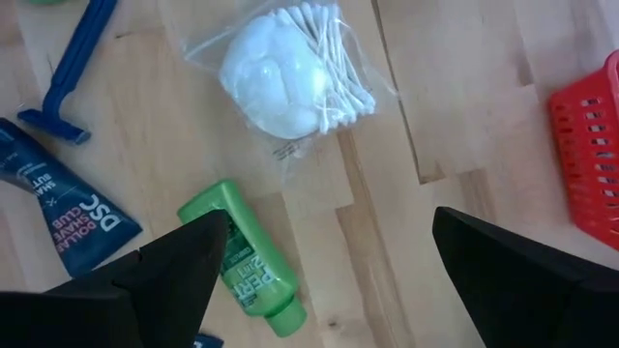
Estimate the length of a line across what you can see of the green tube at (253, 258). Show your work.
True size ≈ 3.5 cm
Endpoints: (222, 279), (274, 244)
Size in pixels = √((274 − 222)² + (279 − 244)²) = 63 px
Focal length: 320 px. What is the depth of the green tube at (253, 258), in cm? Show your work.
Distance = focal length × true size ÷ size in pixels = 320 × 3.5 ÷ 63 = 17.8 cm
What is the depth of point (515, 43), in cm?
19.9
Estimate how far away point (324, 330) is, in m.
0.20
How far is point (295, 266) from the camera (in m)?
0.20
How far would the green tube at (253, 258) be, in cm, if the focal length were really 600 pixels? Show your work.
Distance = focal length × true size ÷ size in pixels = 600 × 3.5 ÷ 63 = 33.3 cm
